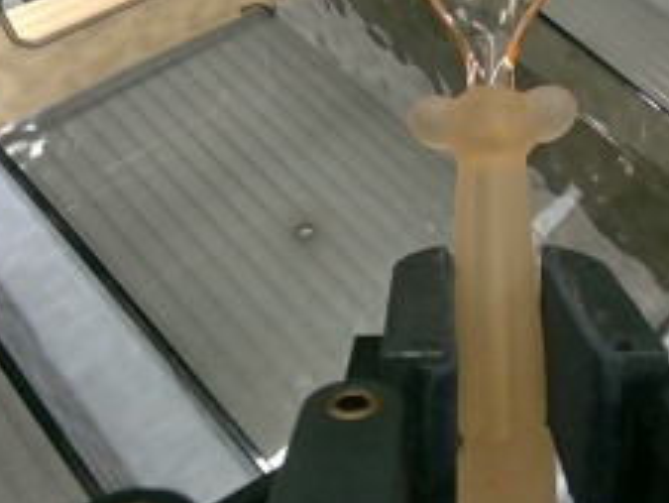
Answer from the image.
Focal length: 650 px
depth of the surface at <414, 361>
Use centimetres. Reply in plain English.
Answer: The depth is 7.5 cm.
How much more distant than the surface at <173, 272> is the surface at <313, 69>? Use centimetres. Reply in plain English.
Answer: Close to 5.7 cm.
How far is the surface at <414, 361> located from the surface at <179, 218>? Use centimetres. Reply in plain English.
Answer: About 22.2 cm.
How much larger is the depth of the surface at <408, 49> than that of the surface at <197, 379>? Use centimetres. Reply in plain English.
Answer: by 3.8 cm
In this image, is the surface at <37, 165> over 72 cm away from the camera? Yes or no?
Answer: No
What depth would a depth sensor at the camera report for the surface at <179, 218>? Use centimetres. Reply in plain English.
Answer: Roughly 28.3 cm from the viewpoint.
